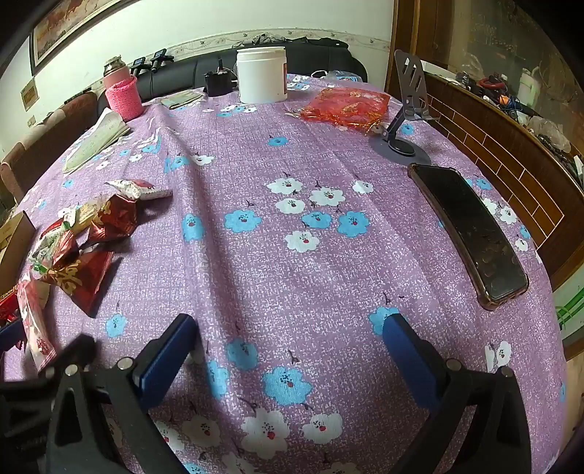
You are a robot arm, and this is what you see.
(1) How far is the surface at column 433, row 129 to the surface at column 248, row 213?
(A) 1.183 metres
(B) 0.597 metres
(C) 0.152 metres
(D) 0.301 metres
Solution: D
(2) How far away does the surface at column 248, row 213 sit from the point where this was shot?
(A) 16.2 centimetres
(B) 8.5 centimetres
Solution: A
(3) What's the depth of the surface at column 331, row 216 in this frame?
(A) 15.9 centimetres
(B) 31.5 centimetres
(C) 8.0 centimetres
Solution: A
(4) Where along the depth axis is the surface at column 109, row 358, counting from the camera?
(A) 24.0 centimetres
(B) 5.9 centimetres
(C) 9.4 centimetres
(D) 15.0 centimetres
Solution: C
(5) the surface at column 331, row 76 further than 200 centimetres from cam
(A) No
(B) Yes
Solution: A
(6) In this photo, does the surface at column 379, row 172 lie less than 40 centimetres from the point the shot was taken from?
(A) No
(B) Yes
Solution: B
